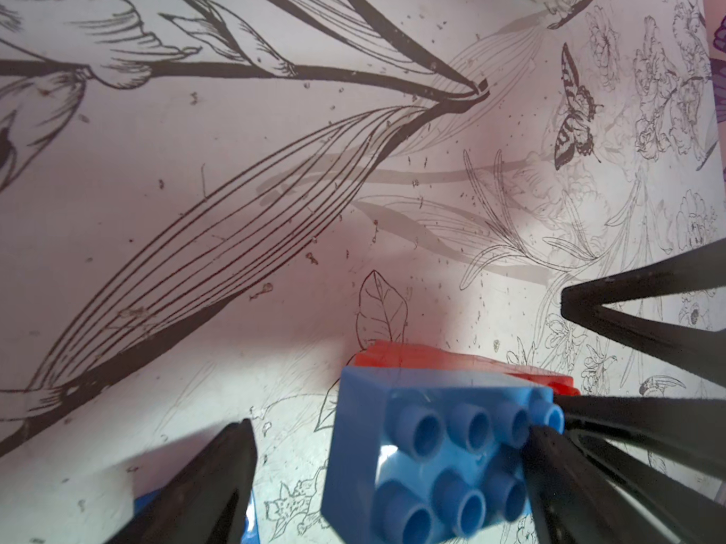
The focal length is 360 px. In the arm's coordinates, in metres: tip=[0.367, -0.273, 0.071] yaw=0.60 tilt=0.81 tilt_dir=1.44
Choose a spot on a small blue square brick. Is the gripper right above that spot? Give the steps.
Small blue square brick: at (431, 431)
Going straight down, the gripper lands at: (392, 445)
Gap right in the picture ≈ -0.004 m
Gap up in the picture ≈ 0.011 m
Picture right, in the arm's axes = (cos(yaw), sin(yaw)) = (cos(0.60), sin(0.60)) = (0.825, 0.565)
Picture up, in the arm's axes = (-sin(yaw), cos(yaw)) = (-0.565, 0.825)
Move = gap right * picture right + gap up * picture up = -0.004 * (0.825, 0.565) + 0.011 * (-0.565, 0.825) = (-0.010, 0.007) m
Goal = tip + move = (0.367, -0.273) + (-0.010, 0.007) = (0.357, -0.266) m
Distance to move = sqrt((-0.010)^2 + 0.007^2) = 0.012 m
Lined up (within 0.02 m)? 0.012 < 0.02, so yes
